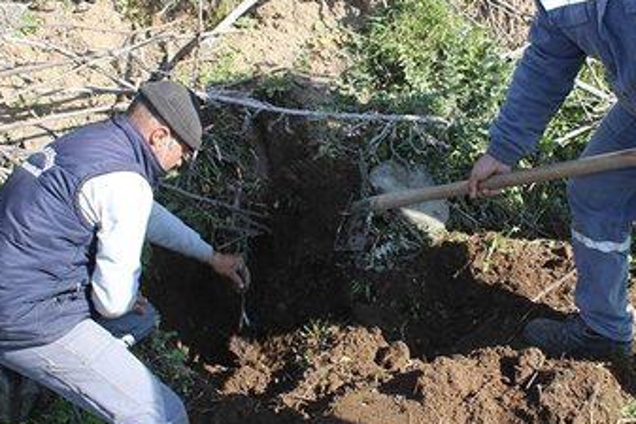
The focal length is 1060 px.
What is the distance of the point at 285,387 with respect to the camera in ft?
15.4

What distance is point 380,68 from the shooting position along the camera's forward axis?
17.8 feet

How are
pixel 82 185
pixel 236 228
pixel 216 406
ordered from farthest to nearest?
1. pixel 236 228
2. pixel 216 406
3. pixel 82 185

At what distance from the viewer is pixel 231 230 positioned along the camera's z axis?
17.2 feet

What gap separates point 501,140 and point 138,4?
94.8 inches

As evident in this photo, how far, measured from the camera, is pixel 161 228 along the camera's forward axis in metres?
4.14

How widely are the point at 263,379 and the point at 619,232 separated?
5.78 feet

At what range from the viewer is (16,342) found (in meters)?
3.80

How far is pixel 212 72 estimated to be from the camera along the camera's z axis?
531 cm

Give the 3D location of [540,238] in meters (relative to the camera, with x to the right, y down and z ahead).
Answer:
(1.08, 0.13, 5.04)

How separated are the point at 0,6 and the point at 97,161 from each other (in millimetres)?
1907

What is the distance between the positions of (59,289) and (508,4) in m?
3.05

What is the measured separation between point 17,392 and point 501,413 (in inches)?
72.8

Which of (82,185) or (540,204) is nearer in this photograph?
(82,185)

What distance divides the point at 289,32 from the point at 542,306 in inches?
78.5

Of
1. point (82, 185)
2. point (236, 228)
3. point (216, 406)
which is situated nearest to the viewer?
point (82, 185)

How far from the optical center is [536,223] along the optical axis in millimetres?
5086

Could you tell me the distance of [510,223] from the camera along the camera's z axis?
5106 mm

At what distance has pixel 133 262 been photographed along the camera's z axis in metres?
3.70

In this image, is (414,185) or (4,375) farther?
(414,185)

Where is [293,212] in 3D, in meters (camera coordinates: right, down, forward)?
(-0.12, 0.00, 5.33)

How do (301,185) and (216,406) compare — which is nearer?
(216,406)

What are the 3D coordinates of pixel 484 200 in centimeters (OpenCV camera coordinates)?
(82, -6, 515)
